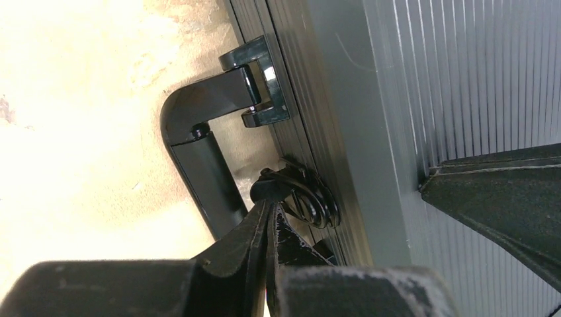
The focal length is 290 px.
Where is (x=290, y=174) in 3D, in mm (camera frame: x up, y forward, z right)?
(-8, 148, 3)

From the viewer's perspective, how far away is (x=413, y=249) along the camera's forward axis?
0.114m

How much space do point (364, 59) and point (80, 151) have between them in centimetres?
14.3

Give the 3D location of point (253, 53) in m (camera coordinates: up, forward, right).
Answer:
(0.044, 0.119, -0.013)

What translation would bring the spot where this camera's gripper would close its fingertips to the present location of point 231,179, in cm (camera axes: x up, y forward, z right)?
(1.4, 1.1, -2.2)

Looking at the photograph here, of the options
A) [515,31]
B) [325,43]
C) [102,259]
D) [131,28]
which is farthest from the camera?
[102,259]

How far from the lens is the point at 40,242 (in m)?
0.147

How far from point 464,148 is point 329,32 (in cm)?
7.3

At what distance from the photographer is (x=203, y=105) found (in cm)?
13.2

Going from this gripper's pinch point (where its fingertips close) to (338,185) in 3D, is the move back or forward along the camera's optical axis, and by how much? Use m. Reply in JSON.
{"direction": "back", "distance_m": 0.033}

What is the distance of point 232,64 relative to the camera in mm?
120

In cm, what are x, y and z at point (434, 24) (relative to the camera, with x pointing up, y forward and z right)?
(4.3, 9.0, 4.8)

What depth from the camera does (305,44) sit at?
3.55 inches

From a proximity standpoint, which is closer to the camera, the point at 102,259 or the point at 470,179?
the point at 470,179

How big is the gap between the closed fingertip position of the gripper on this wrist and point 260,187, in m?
0.011

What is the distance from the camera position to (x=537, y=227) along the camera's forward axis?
8.1 cm

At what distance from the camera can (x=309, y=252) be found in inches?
3.22

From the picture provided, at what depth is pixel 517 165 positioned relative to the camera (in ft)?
0.268

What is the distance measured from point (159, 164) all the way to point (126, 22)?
7.4 cm

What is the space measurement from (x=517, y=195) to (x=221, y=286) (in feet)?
0.281

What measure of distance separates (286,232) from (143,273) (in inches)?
2.71

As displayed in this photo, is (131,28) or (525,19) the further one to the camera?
(131,28)

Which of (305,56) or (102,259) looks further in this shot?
(102,259)

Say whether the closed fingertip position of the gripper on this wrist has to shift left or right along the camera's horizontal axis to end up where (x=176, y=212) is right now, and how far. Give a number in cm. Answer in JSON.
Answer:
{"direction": "left", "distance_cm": 5.7}

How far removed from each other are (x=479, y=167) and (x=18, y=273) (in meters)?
0.215

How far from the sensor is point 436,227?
0.117 m

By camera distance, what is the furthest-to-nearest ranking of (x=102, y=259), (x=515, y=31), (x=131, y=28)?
(x=102, y=259) → (x=131, y=28) → (x=515, y=31)
